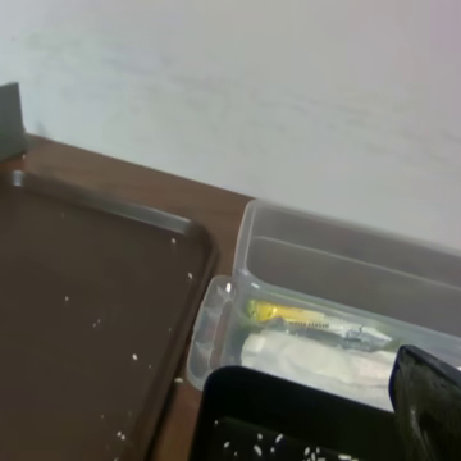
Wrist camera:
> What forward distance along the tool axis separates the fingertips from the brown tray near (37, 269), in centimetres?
25.7 cm
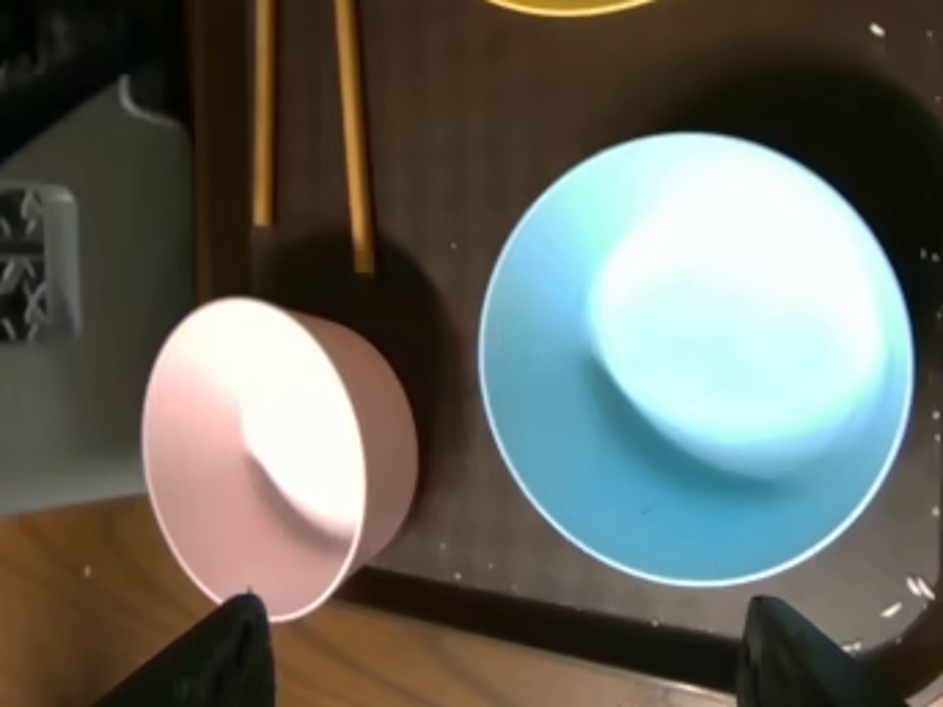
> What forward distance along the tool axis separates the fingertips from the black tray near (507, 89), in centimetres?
24.8 cm
